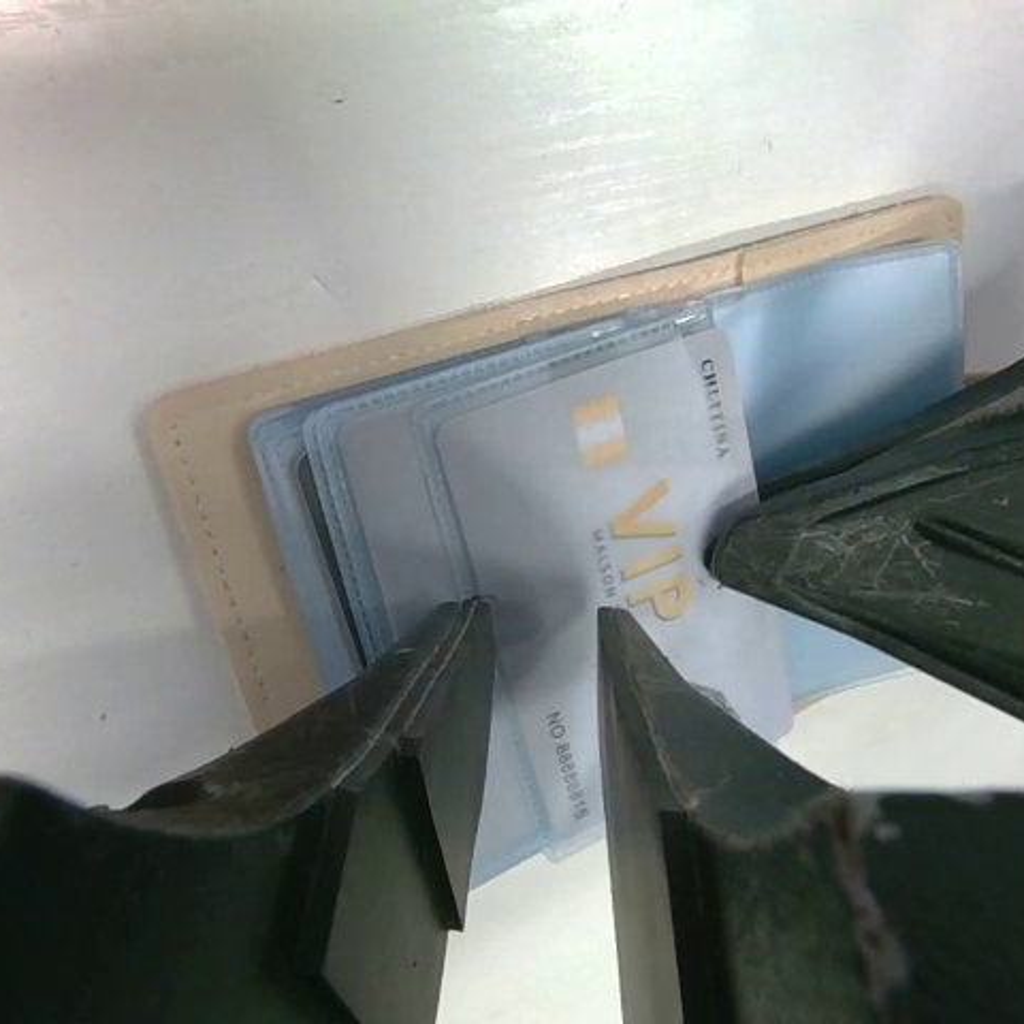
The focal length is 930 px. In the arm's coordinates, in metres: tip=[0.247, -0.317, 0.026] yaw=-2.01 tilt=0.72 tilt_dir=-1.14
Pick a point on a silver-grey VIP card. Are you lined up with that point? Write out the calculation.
Silver-grey VIP card: at (600, 468)
Spot straight below the gripper: (519, 610)
Offset right in the picture ≈ 0.014 m
Offset up in the picture ≈ 0.023 m
Picture right, in the arm's axes = (cos(yaw), sin(yaw)) = (cos(-2.01), sin(-2.01)) = (-0.425, -0.905)
Picture up, in the arm's axes = (-sin(yaw), cos(yaw)) = (0.905, -0.425)
Move = offset right × picture right + offset up × picture up = 0.014 × (-0.425, -0.905) + 0.023 × (0.905, -0.425) = (0.015, -0.022) m
Target = tip + move = (0.247, -0.317) + (0.015, -0.022) = (0.262, -0.339) m
Length of the move = √(0.015² + (-0.022)²) = 0.027 m
Lined up (within 0.02 m)? 0.027 ≥ 0.02, so no
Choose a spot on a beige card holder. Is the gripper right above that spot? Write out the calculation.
Beige card holder: at (203, 414)
Spot straight below the gripper: (519, 610)
Offset right in the picture ≈ -0.044 m
Offset up in the picture ≈ 0.037 m
Picture right, in the arm's axes = (cos(yaw), sin(yaw)) = (cos(-2.01), sin(-2.01)) = (-0.425, -0.905)
Picture up, in the arm's axes = (-sin(yaw), cos(yaw)) = (0.905, -0.425)
Move = offset right × picture right + offset up × picture up = -0.044 × (-0.425, -0.905) + 0.037 × (0.905, -0.425) = (0.052, 0.024) m
Target = tip + move = (0.247, -0.317) + (0.052, 0.024) = (0.299, -0.293) m
Length of the move = √(0.052² + 0.024²) = 0.057 m
Lined up (within 0.02 m)? 0.057 ≥ 0.02, so no
